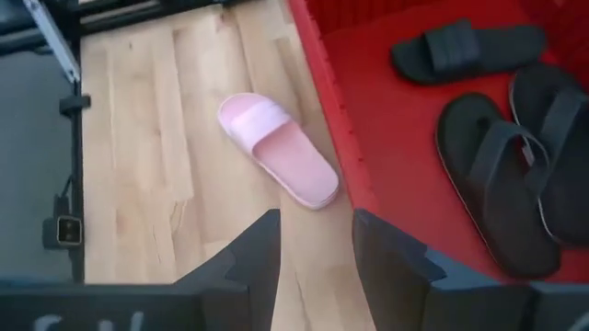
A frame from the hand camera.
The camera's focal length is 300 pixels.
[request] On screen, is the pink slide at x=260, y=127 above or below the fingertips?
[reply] above
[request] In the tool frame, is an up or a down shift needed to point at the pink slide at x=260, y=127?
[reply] down
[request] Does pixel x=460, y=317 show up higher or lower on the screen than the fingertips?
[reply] lower
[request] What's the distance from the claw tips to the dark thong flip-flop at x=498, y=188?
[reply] around 43 cm
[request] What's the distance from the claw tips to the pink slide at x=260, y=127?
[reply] around 38 cm
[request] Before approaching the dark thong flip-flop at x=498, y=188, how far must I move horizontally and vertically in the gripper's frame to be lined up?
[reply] 29 cm to the right / 12 cm down
